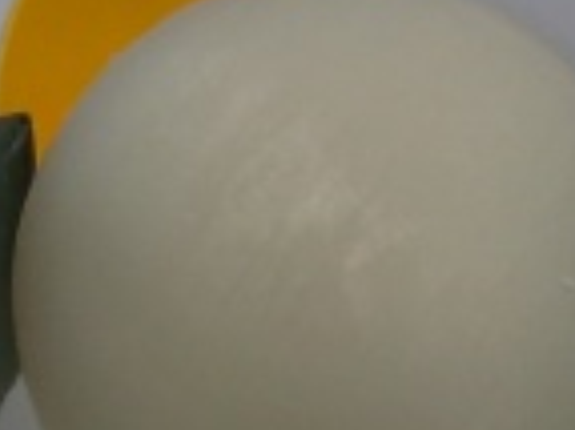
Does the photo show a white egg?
Yes
